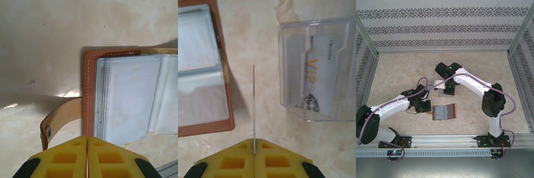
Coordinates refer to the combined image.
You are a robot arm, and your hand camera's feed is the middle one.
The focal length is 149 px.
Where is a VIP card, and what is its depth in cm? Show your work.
Pixel: (318, 74)
Edges: (311, 37), (311, 110)
Size in pixels = 110 - 37 = 73 px
True size ≈ 8.3 cm
Depth = focal length * true size / size in pixels = 149 * 8.3 / 73 = 16.9 cm
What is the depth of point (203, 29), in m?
0.16
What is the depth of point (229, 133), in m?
0.22
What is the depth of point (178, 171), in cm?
24.9
